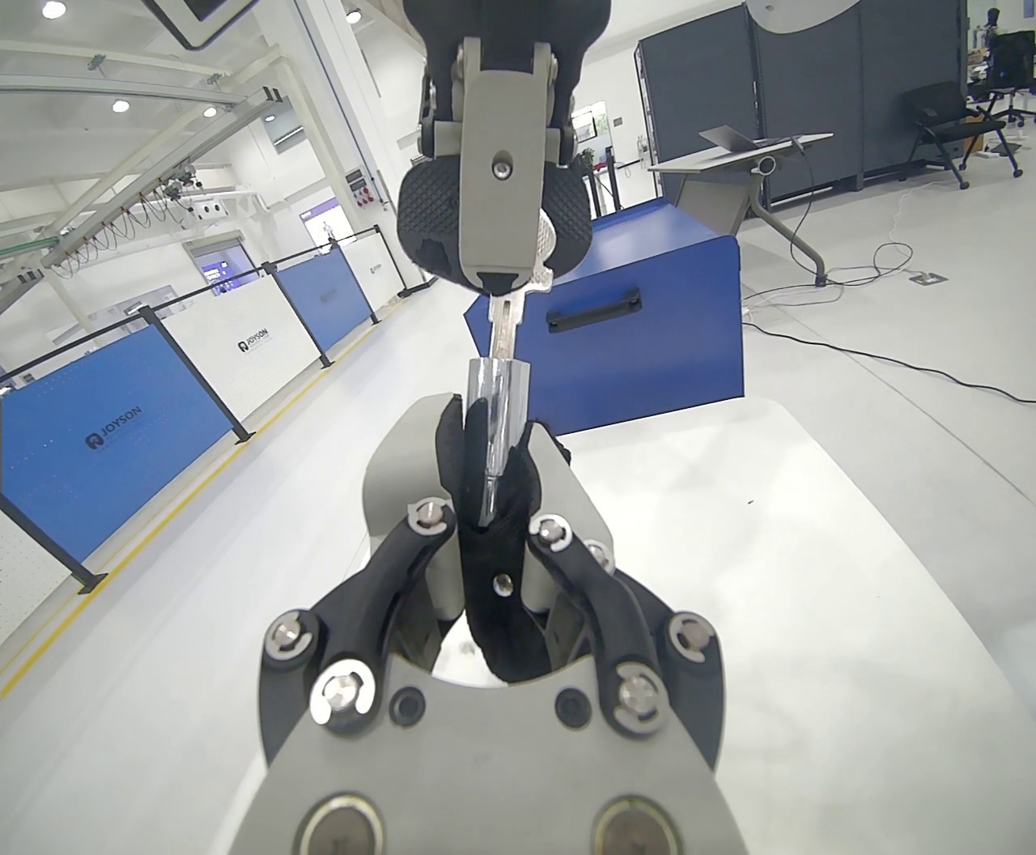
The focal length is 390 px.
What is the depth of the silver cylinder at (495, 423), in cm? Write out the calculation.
Actual size ≈ 4.7 cm
Endpoints: (489, 520), (500, 359)
Size in pixels = √((500 - 489)² + (520 - 359)²) = 161 px
Distance from the camera = focal length · actual size / size in pixels = 390 · 4.7 / 161 = 11.4 cm
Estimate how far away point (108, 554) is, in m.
2.275
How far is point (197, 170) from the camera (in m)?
4.925
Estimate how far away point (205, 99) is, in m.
4.097
